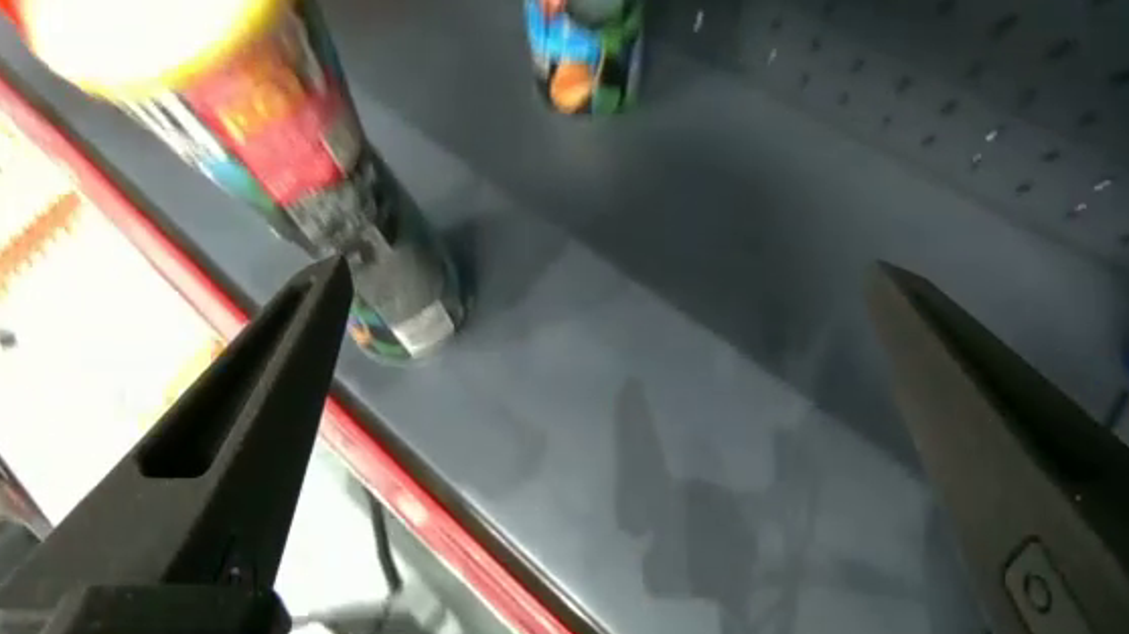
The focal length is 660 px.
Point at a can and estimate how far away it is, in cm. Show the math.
Location: (582, 5)
Endpoints: (525, 25), (641, 25)
Span in pixels = 641 - 525 = 116 px
Actual span ≈ 6.3 cm
Depth = focal length · actual span / span in pixels = 660 · 6.3 / 116 = 35.8 cm
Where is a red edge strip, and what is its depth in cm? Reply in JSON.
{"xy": [380, 470], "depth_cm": 32.8}
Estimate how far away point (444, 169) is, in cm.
40.2
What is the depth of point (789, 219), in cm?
36.6
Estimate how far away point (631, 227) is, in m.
0.37
